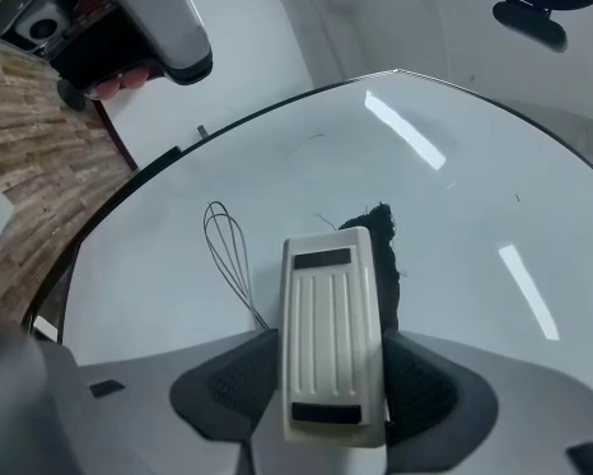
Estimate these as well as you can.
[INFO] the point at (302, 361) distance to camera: 7.9cm
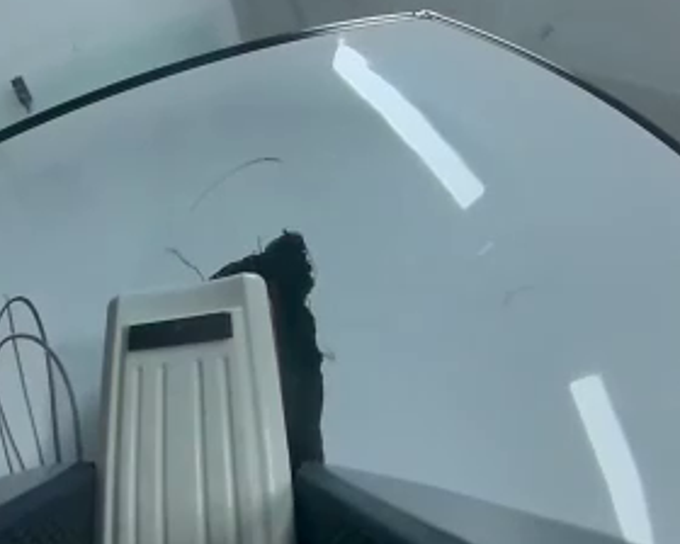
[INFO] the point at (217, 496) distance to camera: 7.5cm
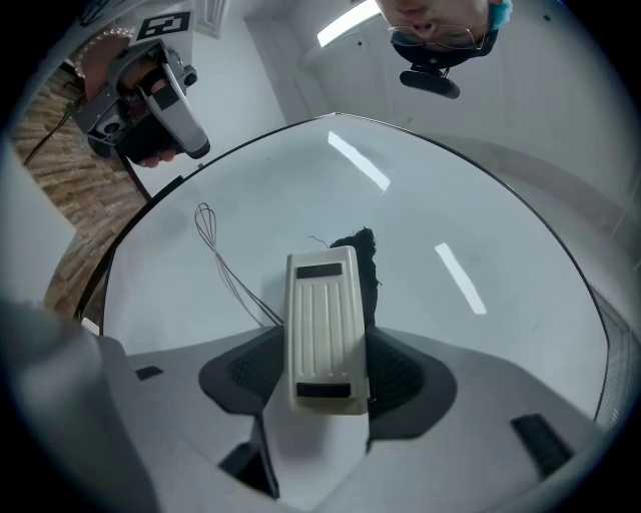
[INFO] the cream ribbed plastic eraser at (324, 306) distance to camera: 9.1cm
